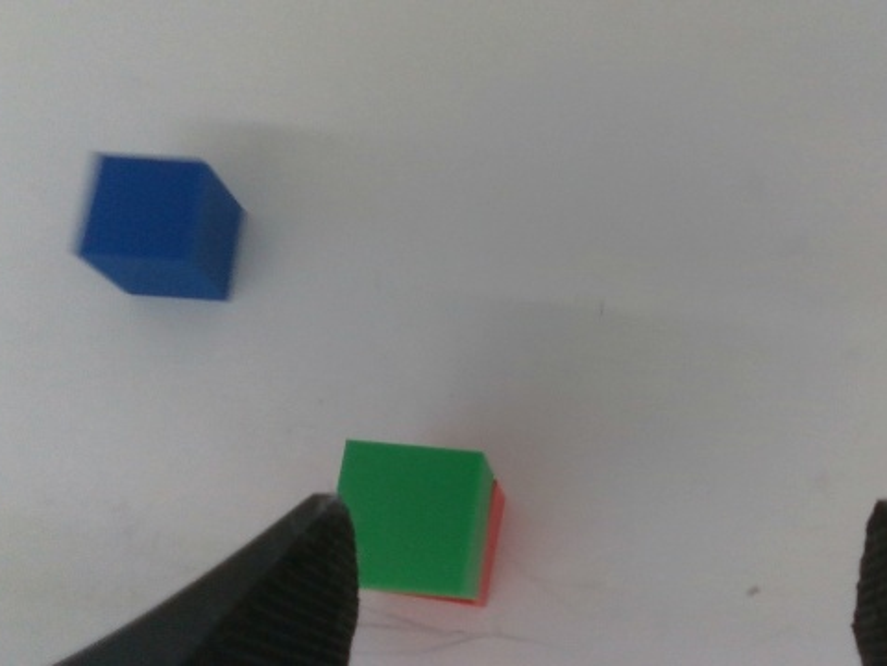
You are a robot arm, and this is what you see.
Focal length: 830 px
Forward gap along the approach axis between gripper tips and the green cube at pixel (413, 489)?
About 6.3 in.
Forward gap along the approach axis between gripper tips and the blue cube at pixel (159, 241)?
About 10.4 in.
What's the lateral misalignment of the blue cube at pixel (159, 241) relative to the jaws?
7.4 in to the left.
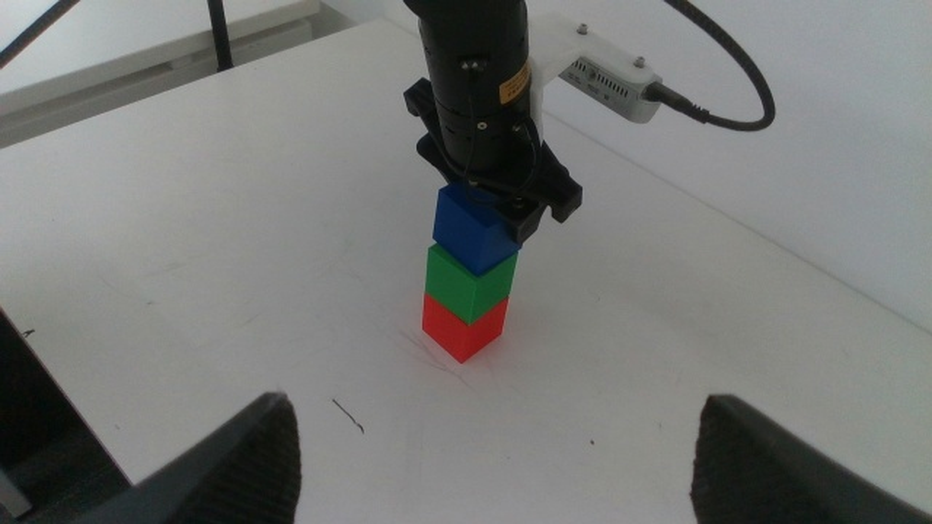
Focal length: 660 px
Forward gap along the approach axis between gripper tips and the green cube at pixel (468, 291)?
About 14.0 in.
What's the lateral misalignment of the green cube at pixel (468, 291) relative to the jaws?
0.3 in to the left.
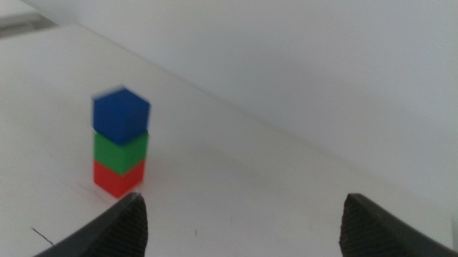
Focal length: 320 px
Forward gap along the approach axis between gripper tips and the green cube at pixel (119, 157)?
About 11.2 in.
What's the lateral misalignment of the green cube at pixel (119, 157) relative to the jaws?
6.0 in to the left.
